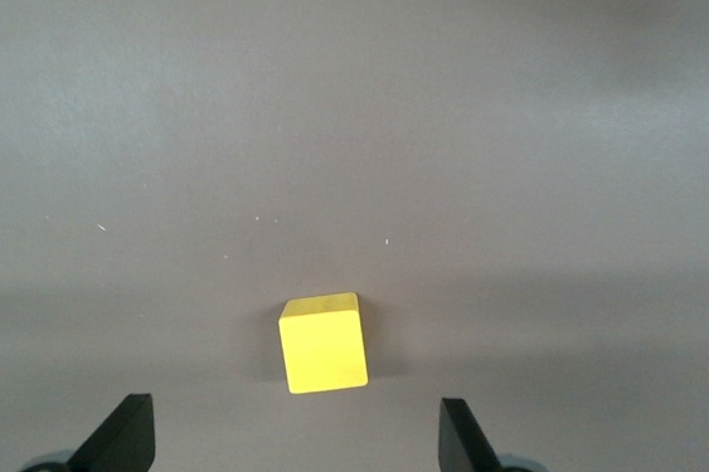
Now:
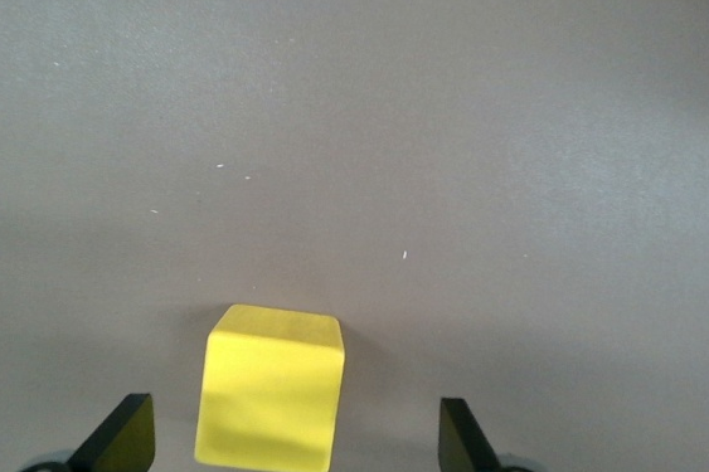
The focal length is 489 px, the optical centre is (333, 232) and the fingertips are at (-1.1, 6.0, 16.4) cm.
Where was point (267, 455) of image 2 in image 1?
[329, 381]
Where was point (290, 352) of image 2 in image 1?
[327, 319]
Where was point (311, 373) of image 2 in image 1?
[342, 328]
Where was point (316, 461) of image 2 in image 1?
[359, 377]
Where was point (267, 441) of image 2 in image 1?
[328, 373]
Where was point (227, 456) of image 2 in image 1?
[308, 387]
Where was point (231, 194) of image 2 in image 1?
[269, 233]
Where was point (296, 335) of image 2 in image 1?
[329, 308]
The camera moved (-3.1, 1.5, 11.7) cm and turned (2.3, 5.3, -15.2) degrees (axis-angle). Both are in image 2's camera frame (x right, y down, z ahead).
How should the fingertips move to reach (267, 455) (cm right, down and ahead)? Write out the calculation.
Match in image 1: (329, 381)
Lens distortion: small
Corrected for the turn = (329, 381) rotated by (-2.3, -5.3, 15.2) degrees = (241, 391)
Shift in y = 391 − 455 = -64 px
Pixels from centre = 391 − 232 = 159 px
Depth = (focal length × move down − pixels from centre × move ahead) / shift = (489 × 1.5 − 159 × 11.7) / (-64) = (733.5 − 1860.3) / (-64) = -1126.8 / (-64) = 17.6 cm
Right of the camera = (x − centre x) × depth / focal length = (267 − 333) × 17.6 / 489 = -2.4 cm
Down from the camera = (y − centre y) × depth / focal length = (455 − 232) × 17.6 / 489 = 8.0 cm
From the fingertips = (right, down, depth) − fingertips = (-2.4, 8.0, 17.6) − (-1.1, 6.0, 16.4) = (-1.3, 2.0, 1.2) cm
Between the fingers? no
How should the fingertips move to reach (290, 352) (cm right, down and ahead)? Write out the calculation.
Match in image 1: (327, 319)
Lens distortion: small
Corrected for the turn = (327, 319) rotated by (-2.3, -5.3, 15.2) degrees = (256, 329)
Shift in x = 256 − 290 = -34 px
Pixels from centre = 256 − 333 = -77 px
Depth = (focal length × move right − pixels from centre × move ahead) / shift = (489 × (-3.1) − (-77) × 11.7) / (-34) = (-1515.9 − (-900.9)) / (-34) = -615 / (-34) = 18.1 cm
Right of the camera = (x − centre x) × depth / focal length = (290 − 333) × 18.1 / 489 = -1.6 cm
Down from the camera = (y − centre y) × depth / focal length = (352 − 232) × 18.1 / 489 = 4.4 cm
From the fingertips = (right, down, depth) − fingertips = (-1.6, 4.4, 18.1) − (-1.1, 6.0, 16.4) = (-0.5, -1.6, 1.7) cm
Between the fingers? no
